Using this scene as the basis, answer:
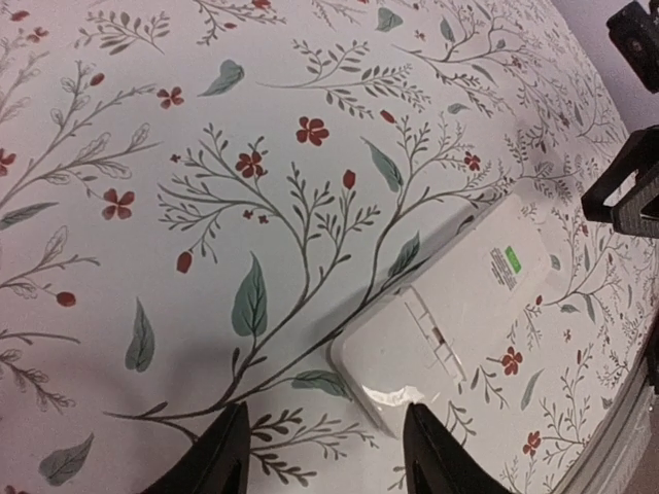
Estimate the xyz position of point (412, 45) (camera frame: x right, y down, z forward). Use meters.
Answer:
(0.058, -0.133, 0.209)

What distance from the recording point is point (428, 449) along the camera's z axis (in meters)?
0.07

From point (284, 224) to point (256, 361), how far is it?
0.06 m

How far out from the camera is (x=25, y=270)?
10.0cm

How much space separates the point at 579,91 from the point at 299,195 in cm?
40.1

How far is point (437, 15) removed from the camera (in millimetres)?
235

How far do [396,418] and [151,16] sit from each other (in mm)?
225

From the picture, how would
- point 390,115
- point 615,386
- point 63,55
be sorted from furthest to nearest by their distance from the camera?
1. point 615,386
2. point 390,115
3. point 63,55

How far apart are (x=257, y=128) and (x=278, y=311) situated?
8.1 cm

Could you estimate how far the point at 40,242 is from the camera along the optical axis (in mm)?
105

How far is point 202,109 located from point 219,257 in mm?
68

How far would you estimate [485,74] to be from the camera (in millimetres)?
236

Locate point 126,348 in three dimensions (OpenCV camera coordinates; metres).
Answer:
(-0.073, 0.039, 0.110)

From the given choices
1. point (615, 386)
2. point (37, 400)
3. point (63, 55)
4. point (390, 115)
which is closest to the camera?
point (37, 400)

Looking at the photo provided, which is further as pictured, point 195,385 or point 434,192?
point 434,192

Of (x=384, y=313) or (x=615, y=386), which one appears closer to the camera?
(x=384, y=313)

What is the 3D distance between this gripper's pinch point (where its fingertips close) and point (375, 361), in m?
0.04

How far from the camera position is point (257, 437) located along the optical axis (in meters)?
0.12

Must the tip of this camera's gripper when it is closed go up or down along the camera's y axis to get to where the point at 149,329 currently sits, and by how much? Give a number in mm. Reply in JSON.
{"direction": "up", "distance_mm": 20}

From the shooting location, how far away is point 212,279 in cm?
12.9

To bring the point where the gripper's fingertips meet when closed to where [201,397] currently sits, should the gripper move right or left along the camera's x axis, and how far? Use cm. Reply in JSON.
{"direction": "left", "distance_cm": 4.7}

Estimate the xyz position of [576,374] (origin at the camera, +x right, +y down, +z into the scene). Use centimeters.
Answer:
(18.4, 9.8, 20.2)

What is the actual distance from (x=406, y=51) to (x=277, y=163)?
129 mm

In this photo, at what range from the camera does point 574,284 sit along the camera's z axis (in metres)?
0.22

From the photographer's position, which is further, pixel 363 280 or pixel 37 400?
pixel 363 280

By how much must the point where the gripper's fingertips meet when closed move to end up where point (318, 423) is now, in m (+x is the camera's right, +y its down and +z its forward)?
(-0.004, 0.021, 0.038)

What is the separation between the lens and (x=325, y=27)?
0.602ft
